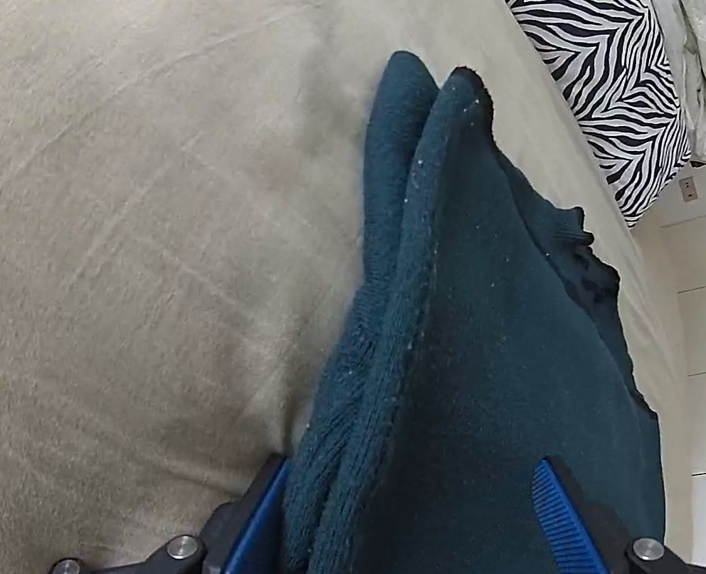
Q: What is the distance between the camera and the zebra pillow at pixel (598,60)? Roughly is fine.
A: 571 mm
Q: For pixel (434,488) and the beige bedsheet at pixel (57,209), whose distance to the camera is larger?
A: pixel (434,488)
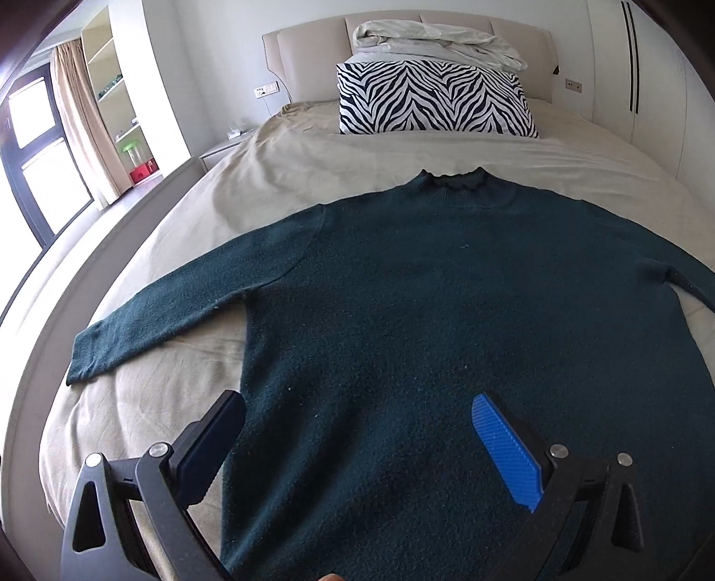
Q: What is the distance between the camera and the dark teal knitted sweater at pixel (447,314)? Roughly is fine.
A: 215 mm
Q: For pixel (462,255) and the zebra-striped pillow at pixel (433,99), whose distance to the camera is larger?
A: the zebra-striped pillow at pixel (433,99)
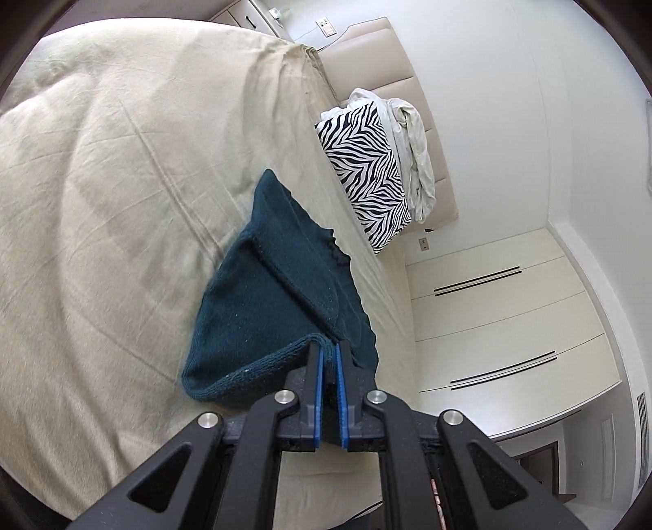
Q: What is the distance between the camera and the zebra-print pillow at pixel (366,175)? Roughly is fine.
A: 886 mm
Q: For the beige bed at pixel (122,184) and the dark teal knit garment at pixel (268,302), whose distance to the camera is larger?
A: the dark teal knit garment
